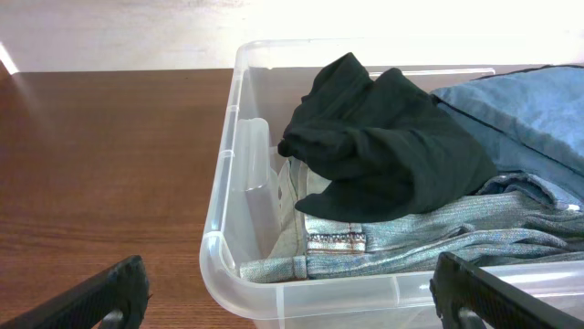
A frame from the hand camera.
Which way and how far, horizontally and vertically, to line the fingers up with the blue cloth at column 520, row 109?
right by 15.8 cm, then up by 1.7 cm
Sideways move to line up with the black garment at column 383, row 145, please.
right by 5.2 cm
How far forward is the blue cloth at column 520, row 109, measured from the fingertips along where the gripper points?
approx. 13.0 cm
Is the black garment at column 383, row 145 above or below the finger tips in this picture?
above
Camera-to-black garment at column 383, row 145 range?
approx. 17.0 cm
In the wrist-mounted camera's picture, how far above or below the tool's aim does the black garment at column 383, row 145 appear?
up by 0.7 cm
